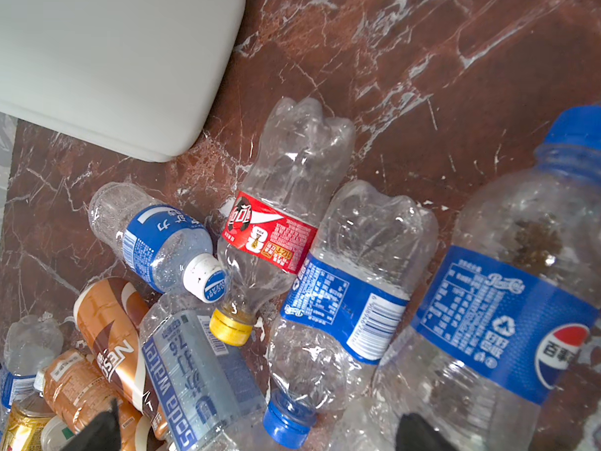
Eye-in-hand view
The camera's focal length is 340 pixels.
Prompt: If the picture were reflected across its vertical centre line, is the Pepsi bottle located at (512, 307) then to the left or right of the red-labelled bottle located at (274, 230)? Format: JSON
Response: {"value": "left"}

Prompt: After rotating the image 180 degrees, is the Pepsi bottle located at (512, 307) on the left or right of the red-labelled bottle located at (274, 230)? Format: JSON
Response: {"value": "left"}

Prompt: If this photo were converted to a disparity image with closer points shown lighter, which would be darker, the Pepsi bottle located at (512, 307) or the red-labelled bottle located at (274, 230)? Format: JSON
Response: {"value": "the red-labelled bottle"}

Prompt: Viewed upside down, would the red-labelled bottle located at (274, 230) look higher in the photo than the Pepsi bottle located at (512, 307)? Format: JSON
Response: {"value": "no"}

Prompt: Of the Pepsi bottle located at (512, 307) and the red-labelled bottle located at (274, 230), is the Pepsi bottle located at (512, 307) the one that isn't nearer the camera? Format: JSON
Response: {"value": "no"}

